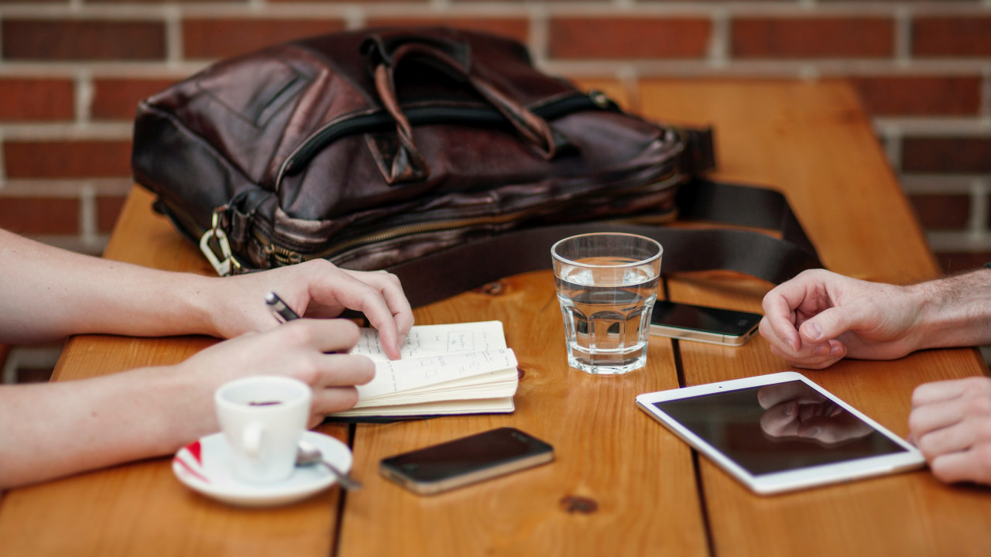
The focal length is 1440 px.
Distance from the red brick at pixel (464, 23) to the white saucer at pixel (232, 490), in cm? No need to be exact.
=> 118cm or so.
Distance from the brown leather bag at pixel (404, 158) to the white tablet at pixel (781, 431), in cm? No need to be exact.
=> 42cm or so.
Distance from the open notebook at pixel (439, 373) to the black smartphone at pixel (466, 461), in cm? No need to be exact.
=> 10cm or so.
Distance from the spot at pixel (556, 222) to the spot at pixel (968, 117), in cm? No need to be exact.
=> 88cm or so.
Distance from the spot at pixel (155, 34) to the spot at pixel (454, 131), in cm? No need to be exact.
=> 76cm or so.
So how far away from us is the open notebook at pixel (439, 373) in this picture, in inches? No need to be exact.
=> It's 40in away.
